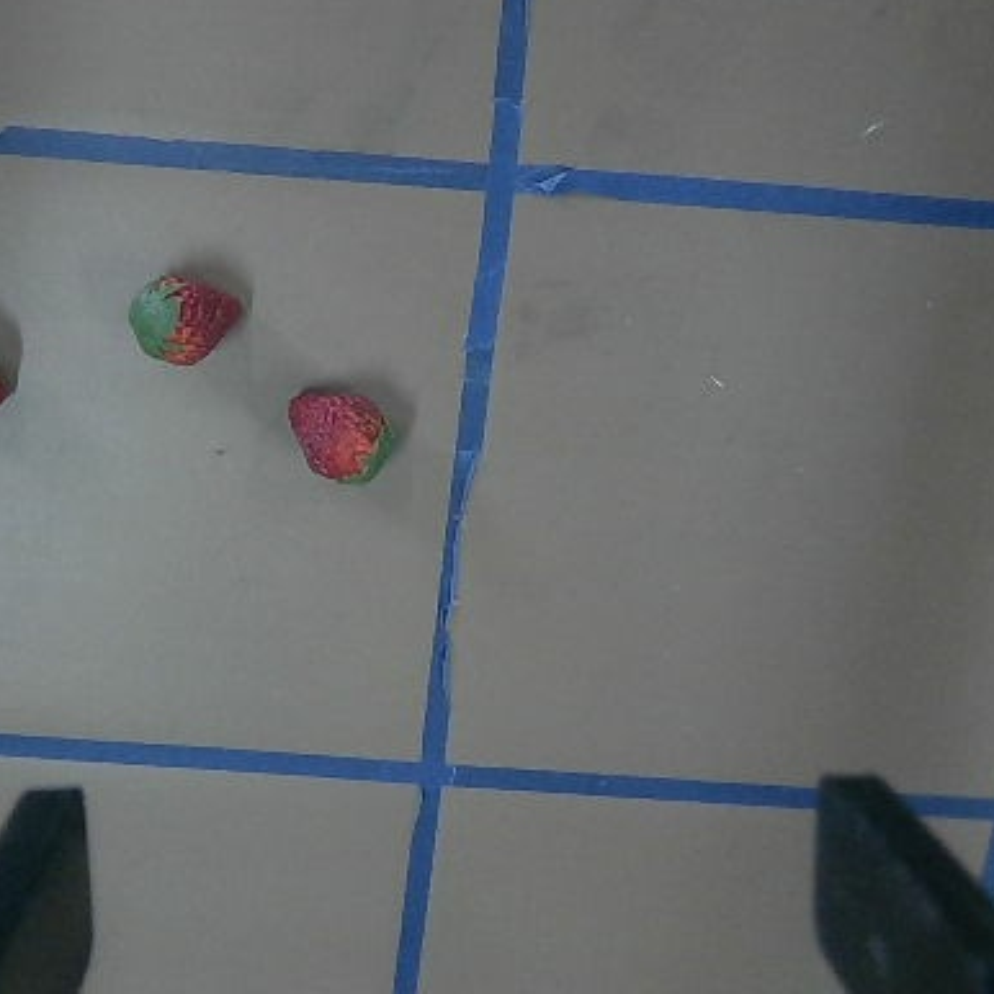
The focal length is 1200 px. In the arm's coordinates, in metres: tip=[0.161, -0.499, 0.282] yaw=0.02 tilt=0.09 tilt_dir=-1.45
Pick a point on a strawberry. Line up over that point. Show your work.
Strawberry: pixel (346, 439)
Where the gripper would land: (386, 390)
Error right in the picture ≈ -0.014 m
Error up in the picture ≈ -0.012 m
Picture right, in the arm's axes = (cos(yaw), sin(yaw)) = (cos(0.02), sin(0.02)) = (1.000, 0.020)
Picture up, in the arm's axes = (-sin(yaw), cos(yaw)) = (-0.020, 1.000)
Move = error right * picture right + error up * picture up = -0.014 * (1.000, 0.020) + (-0.012) * (-0.020, 1.000) = (-0.014, -0.012) m
Target = tip + move = (0.161, -0.499) + (-0.014, -0.012) = (0.147, -0.511) m
Length of the move = sqrt((-0.014)^2 + (-0.012)^2) = 0.018 m
Lined up before moving (within 0.02 m)? 0.018 < 0.02, so yes
